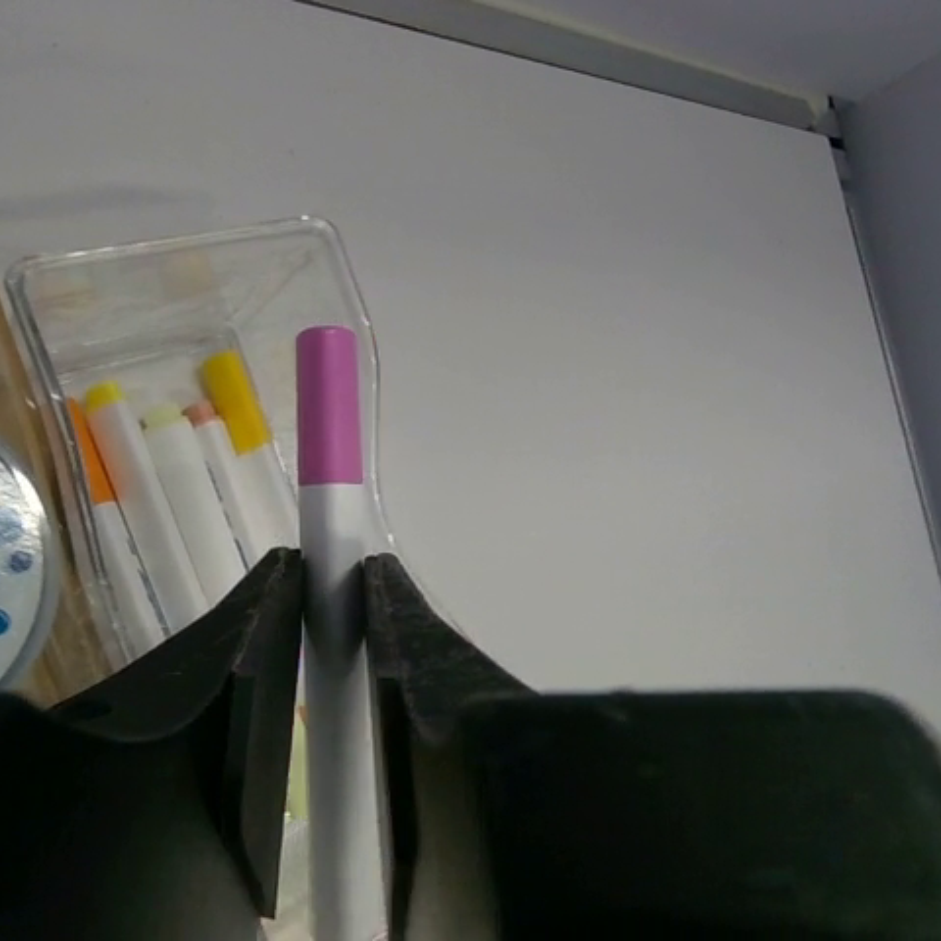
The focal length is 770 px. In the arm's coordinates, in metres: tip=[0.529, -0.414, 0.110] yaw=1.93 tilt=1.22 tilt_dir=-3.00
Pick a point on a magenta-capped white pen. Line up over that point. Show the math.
Magenta-capped white pen: at (346, 824)
Going straight down, the gripper lands at: (332, 565)
Error right in the image ≈ 0.002 m
Error up in the image ≈ -0.047 m
Image right, in the arm's axes = (cos(yaw), sin(yaw)) = (cos(1.93), sin(1.93)) = (-0.352, 0.936)
Image up, in the arm's axes = (-sin(yaw), cos(yaw)) = (-0.936, -0.352)
Move = error right × image right + error up × image up = 0.002 × (-0.352, 0.936) + (-0.047) × (-0.936, -0.352) = (0.043, 0.018) m
Goal = tip + move = (0.529, -0.414) + (0.043, 0.018) = (0.572, -0.396) m
Distance to move = √(0.043² + 0.018²) = 0.047 m
Lined up to begin with (within 0.02 m)? 0.047 ≥ 0.02, so no
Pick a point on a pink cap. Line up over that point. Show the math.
Pink cap: at (328, 377)
Going straight down, the gripper lands at: (332, 565)
Error right in the image ≈ -0.006 m
Error up in the image ≈ 0.035 m
Image right, in the arm's axes = (cos(yaw), sin(yaw)) = (cos(1.93), sin(1.93)) = (-0.352, 0.936)
Image up, in the arm's axes = (-sin(yaw), cos(yaw)) = (-0.936, -0.352)
Move = error right × image right + error up × image up = -0.006 × (-0.352, 0.936) + 0.035 × (-0.936, -0.352) = (-0.031, -0.018) m
Goal = tip + move = (0.529, -0.414) + (-0.031, -0.018) = (0.498, -0.432) m
Distance to move = √((-0.031)² + (-0.018)²) = 0.036 m
Lined up to begin with (within 0.02 m)? 0.036 ≥ 0.02, so no
